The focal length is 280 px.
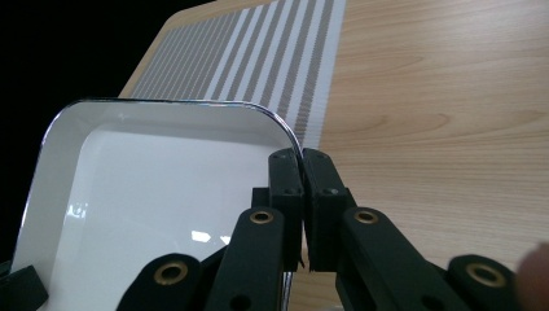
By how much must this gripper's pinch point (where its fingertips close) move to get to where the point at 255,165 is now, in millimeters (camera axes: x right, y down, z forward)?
(-17, -4, 21)

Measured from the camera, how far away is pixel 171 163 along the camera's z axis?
0.504 ft

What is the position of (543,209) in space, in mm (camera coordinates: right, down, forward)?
(148, 29, 153)

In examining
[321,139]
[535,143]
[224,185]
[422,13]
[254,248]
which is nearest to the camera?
[254,248]

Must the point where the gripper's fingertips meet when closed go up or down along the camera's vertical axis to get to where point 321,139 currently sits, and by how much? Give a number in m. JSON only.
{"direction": "up", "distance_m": 0.022}

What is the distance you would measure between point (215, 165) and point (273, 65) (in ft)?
0.646

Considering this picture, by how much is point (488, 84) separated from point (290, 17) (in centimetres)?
22.6

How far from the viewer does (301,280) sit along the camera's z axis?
0.184m

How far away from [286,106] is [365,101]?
0.072m

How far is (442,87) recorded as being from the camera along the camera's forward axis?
0.701ft

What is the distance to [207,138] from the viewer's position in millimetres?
148

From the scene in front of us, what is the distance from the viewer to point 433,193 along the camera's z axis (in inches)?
7.04

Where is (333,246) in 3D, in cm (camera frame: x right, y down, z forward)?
(1.7, 2.5, 7.8)

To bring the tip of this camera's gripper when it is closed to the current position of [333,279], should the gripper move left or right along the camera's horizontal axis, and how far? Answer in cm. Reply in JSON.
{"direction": "right", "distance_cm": 2.9}

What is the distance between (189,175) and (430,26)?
0.244 meters

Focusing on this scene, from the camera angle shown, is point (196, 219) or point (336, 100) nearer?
point (196, 219)

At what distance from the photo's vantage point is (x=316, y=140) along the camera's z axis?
235 mm

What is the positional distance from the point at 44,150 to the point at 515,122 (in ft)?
0.913

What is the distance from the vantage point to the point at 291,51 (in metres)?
0.307

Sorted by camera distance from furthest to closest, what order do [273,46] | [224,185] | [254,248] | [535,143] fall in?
[273,46], [535,143], [224,185], [254,248]

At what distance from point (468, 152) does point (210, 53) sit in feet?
1.026

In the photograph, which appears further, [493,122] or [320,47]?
[320,47]

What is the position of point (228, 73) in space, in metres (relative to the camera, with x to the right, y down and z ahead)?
(-0.053, -0.099, 0.334)

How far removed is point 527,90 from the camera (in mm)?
188

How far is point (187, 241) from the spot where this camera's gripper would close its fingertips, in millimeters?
65

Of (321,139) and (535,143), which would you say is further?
(321,139)

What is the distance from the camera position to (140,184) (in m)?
0.157
